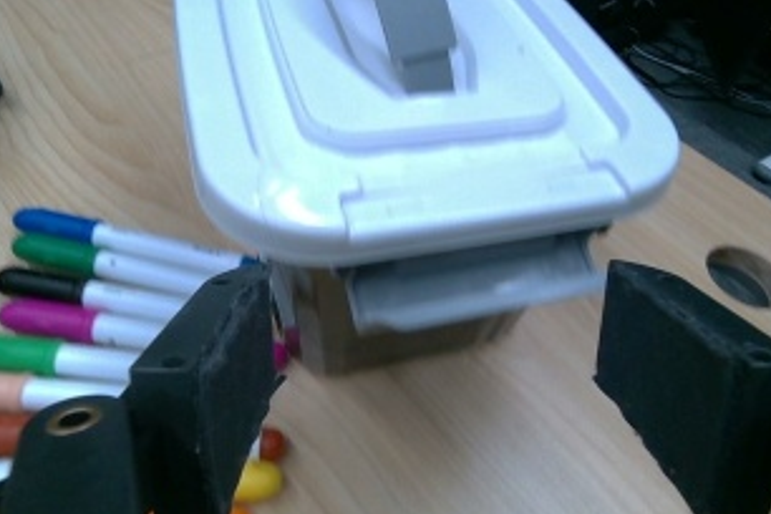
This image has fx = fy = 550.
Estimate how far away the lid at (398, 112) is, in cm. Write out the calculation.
Physical span ≈ 16.5 cm
Edge pixels: (187, 112), (661, 112)
Apparent span = 661 - 187 = 474 px
Depth = focal length × physical span / apparent span = 550 × 16.5 / 474 = 19.1 cm
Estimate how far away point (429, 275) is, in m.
0.18
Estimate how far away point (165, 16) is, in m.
0.45
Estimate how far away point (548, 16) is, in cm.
22.9
